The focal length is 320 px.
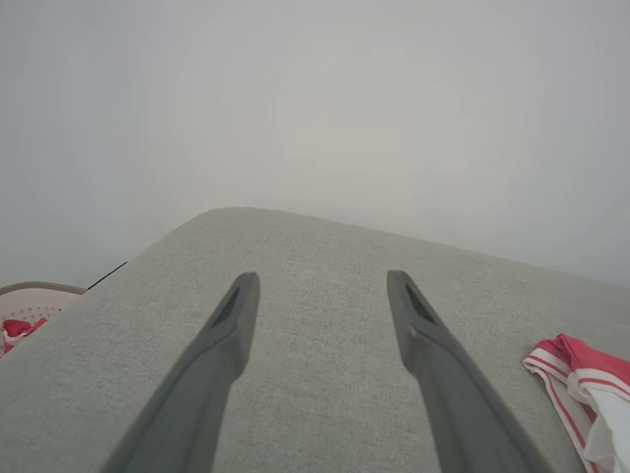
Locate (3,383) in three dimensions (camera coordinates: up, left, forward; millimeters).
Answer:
(-107, 227, 234)

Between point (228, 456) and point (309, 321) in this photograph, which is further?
point (309, 321)

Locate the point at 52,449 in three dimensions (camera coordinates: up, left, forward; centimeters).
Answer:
(-12.8, 15.8, 19.5)

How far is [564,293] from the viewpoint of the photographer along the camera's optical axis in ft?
1.063

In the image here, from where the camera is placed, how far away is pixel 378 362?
24.6 centimetres

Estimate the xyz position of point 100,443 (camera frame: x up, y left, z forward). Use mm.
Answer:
(-125, 130, 198)

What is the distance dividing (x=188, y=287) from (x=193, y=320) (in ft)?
0.161

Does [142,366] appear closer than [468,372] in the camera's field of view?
No

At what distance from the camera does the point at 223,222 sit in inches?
16.79

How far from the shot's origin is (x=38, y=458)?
19.0 centimetres

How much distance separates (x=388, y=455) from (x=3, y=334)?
31.19 inches

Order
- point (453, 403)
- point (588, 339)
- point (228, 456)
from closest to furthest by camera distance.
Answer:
point (453, 403)
point (228, 456)
point (588, 339)

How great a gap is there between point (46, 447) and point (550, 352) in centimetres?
35.6

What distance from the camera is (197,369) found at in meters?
0.070

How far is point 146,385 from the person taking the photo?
22.9 cm

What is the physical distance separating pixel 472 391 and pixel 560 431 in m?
0.221

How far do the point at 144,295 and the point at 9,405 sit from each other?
0.118 metres

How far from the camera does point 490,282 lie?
0.331 m

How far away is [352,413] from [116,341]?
0.628 feet

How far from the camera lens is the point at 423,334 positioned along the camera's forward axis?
76 mm

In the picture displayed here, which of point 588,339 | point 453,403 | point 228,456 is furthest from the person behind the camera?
point 588,339

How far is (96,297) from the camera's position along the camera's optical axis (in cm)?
31.1
